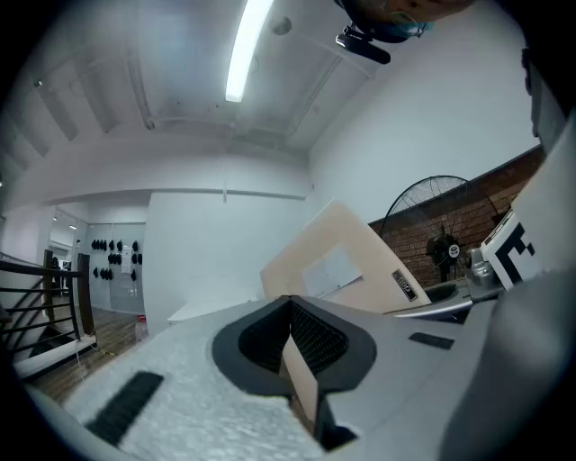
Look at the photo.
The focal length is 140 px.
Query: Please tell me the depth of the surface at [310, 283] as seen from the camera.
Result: 20 cm
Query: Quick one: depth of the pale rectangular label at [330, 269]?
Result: 18 cm
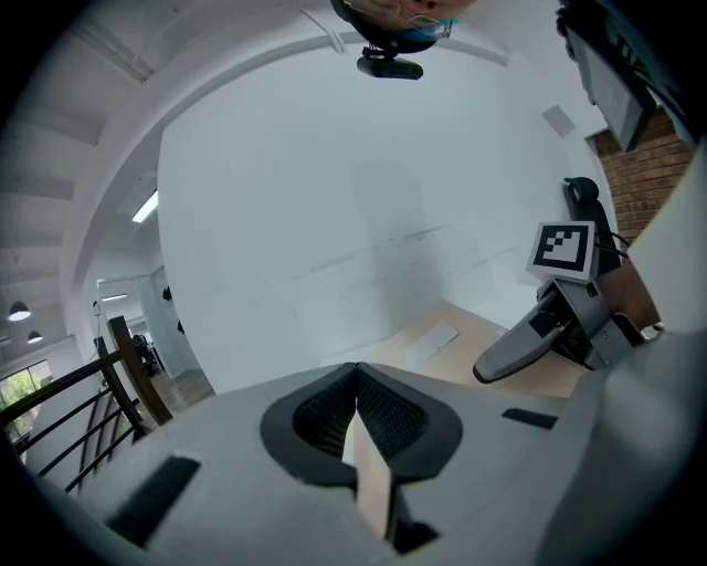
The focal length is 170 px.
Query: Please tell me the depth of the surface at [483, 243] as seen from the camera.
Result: 49 cm
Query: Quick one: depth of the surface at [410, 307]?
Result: 50 cm
